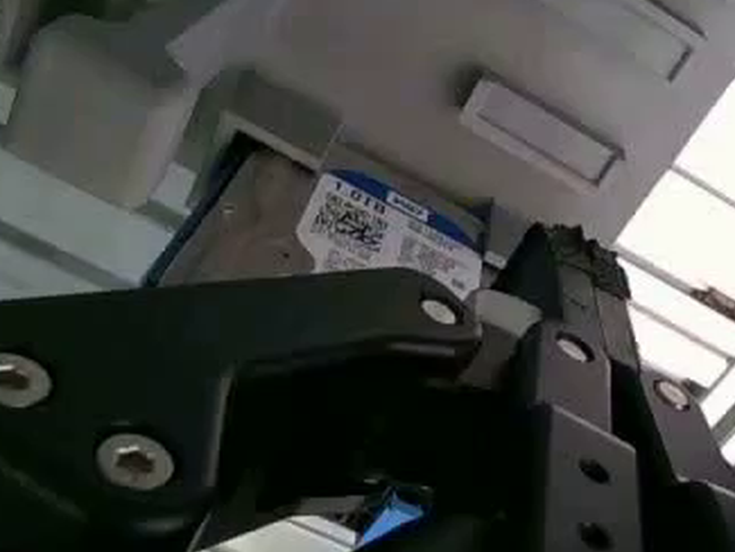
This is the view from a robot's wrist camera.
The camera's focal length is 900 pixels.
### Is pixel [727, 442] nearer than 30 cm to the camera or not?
No.

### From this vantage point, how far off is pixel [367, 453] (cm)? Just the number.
10.7

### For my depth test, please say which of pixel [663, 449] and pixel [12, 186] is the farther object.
pixel [12, 186]

